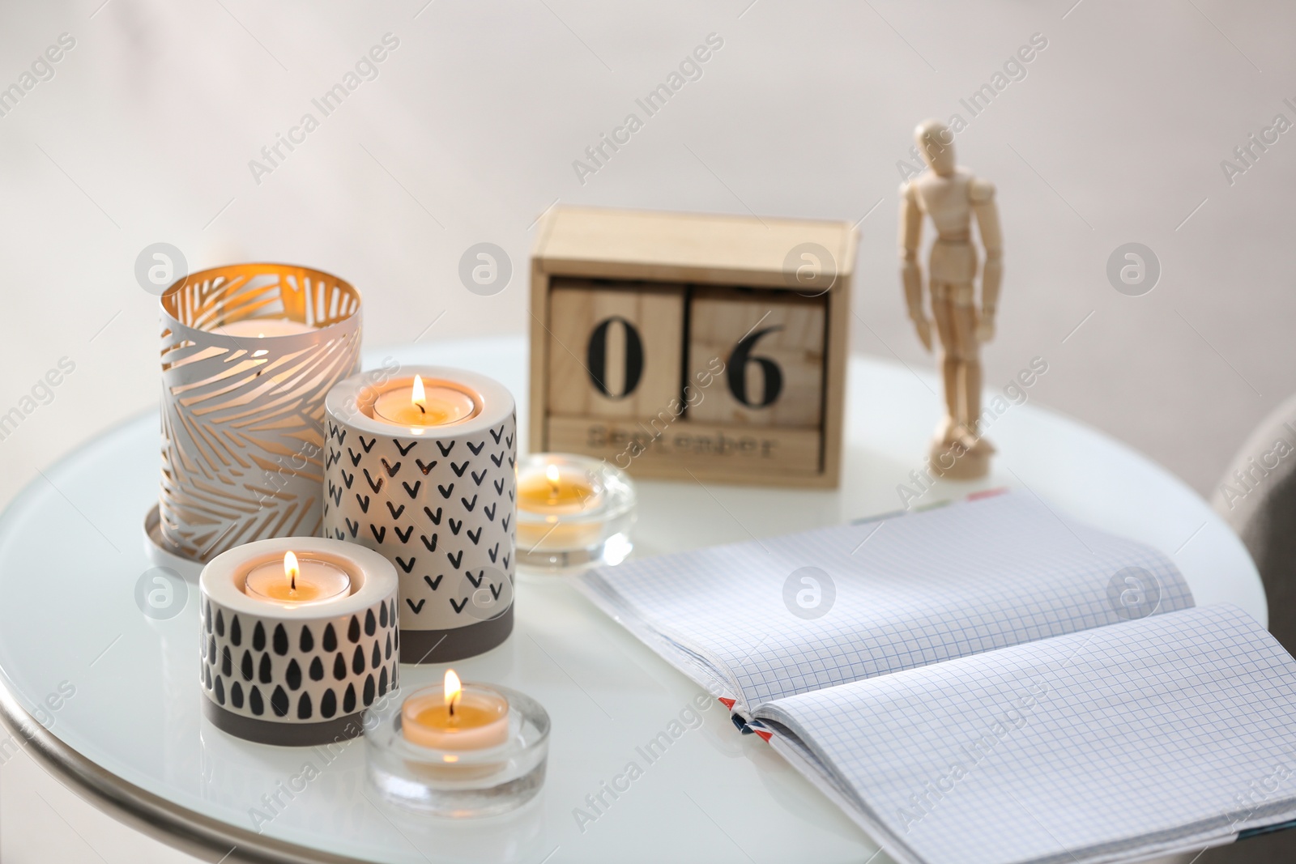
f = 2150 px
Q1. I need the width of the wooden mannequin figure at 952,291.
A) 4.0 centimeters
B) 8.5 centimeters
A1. A

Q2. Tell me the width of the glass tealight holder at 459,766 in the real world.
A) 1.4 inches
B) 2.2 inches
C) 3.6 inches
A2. B

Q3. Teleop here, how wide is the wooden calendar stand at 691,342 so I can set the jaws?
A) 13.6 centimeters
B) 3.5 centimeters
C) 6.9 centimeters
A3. A

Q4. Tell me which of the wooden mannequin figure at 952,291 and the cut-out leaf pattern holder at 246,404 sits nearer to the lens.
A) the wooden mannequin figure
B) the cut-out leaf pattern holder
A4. B

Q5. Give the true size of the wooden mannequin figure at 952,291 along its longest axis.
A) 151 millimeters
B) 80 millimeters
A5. A

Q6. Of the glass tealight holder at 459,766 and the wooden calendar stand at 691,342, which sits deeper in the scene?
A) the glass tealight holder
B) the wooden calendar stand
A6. B

